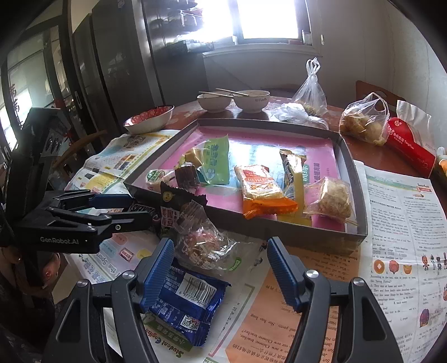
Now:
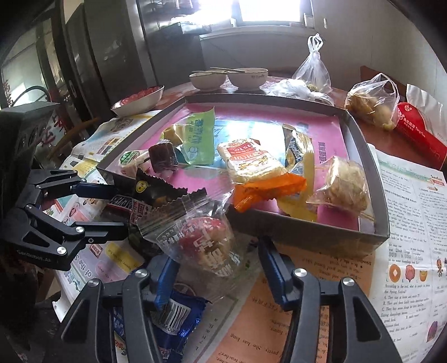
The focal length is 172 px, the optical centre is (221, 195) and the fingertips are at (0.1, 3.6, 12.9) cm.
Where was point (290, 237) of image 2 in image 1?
[292, 239]
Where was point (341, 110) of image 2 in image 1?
[334, 133]
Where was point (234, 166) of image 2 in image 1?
[247, 186]
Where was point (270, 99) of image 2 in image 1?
[273, 125]
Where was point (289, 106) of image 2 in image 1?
[289, 130]
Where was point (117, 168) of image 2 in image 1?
[144, 184]
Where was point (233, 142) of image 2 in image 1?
[247, 166]
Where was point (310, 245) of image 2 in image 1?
[307, 245]
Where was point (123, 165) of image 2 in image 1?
[151, 182]
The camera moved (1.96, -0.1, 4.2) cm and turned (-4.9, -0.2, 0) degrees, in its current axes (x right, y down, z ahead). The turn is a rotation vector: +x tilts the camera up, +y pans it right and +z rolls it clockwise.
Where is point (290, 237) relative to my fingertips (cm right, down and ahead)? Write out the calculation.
Same point in image 1: (292, 239)
Lens distortion: too large to triangulate
Estimated depth ≈ 11.3 cm
Right of the camera ≈ 4.9 cm
Down from the camera ≈ 3.0 cm
Offset = (right, down, depth) - fingertips = (4.9, 3.0, 11.3) - (0.1, 3.6, 12.9) = (4.8, -0.6, -1.6) cm
Between the fingers? maybe
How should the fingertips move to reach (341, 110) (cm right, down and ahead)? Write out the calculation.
Same point in image 1: (334, 133)
Lens distortion: too large to triangulate
Estimated depth ≈ 19.7 cm
Right of the camera ≈ 19.0 cm
Down from the camera ≈ -13.4 cm
Offset = (right, down, depth) - fingertips = (19.0, -13.4, 19.7) - (0.1, 3.6, 12.9) = (18.9, -17.0, 6.8) cm
Between the fingers? no
